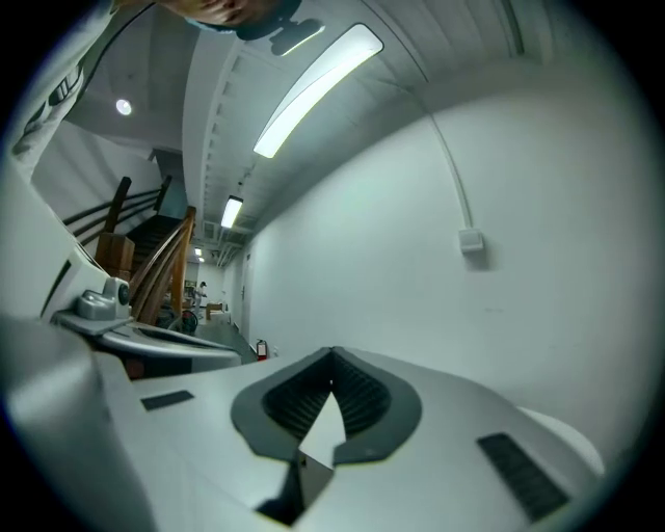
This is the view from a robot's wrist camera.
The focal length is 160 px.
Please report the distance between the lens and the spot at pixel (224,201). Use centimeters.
about 223.3cm
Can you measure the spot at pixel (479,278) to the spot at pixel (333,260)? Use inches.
about 32.5in
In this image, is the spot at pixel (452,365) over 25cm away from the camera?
yes
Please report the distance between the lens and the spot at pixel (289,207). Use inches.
about 70.6in
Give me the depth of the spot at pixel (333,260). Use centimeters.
about 107.7cm
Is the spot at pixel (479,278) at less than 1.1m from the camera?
yes
